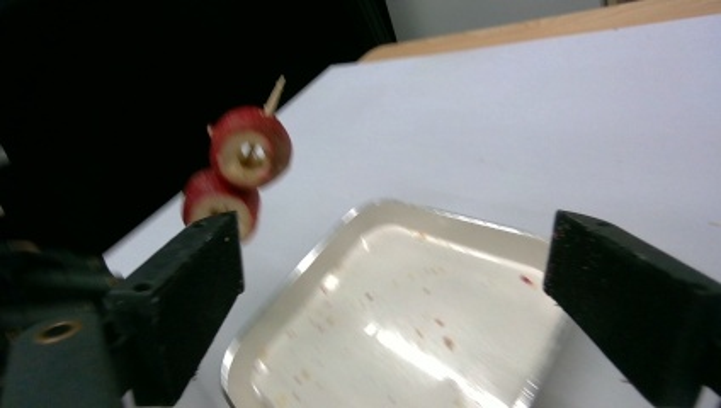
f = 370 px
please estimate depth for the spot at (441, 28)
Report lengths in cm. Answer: 164.5
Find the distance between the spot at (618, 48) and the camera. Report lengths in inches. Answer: 11.3
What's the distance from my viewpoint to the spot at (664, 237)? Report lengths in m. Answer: 0.166
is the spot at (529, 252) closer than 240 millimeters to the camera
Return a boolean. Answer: true
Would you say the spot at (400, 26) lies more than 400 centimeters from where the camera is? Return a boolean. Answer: false
